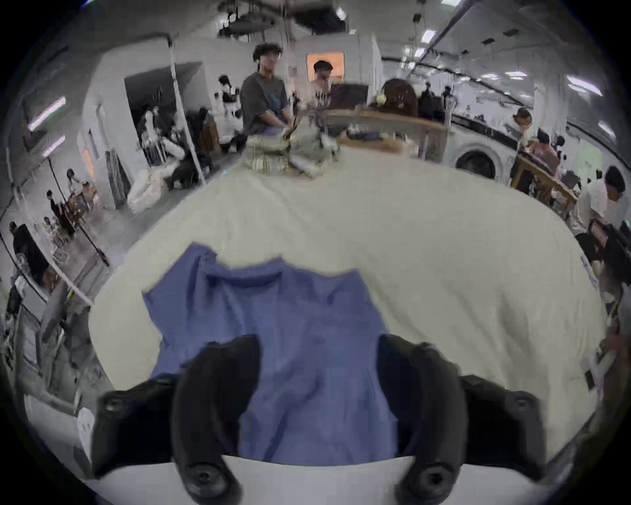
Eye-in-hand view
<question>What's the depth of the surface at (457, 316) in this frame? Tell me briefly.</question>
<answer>The range from the camera to the surface at (457, 316) is 22.5 cm.</answer>
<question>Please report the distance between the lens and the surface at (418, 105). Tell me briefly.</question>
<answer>The camera sees the surface at (418, 105) at a depth of 81.0 cm.</answer>
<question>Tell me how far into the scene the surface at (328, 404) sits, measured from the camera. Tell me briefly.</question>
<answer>The camera is separated from the surface at (328, 404) by 17.0 cm.</answer>
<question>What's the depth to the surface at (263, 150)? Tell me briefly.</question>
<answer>From the lens, the surface at (263, 150) is about 61.6 cm away.</answer>
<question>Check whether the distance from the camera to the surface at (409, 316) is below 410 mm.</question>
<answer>yes</answer>
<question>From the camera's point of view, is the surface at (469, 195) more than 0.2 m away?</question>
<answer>yes</answer>
